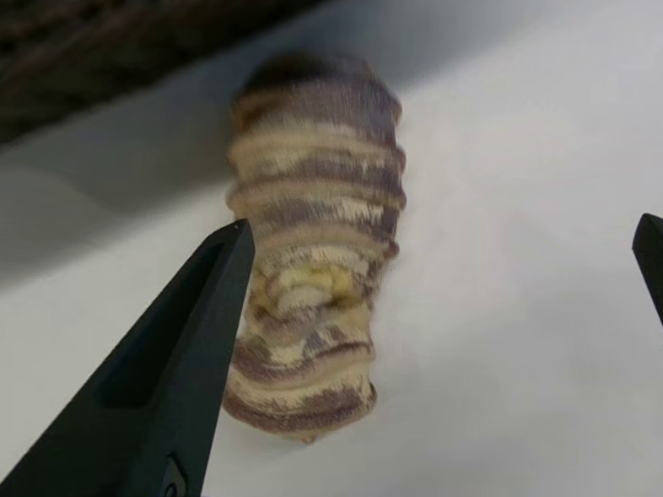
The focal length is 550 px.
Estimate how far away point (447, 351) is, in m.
0.242
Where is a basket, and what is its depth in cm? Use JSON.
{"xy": [29, 32], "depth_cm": 13.5}
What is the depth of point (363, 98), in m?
0.212
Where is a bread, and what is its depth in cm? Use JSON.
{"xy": [312, 244], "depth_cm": 19.7}
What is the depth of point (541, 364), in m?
0.246
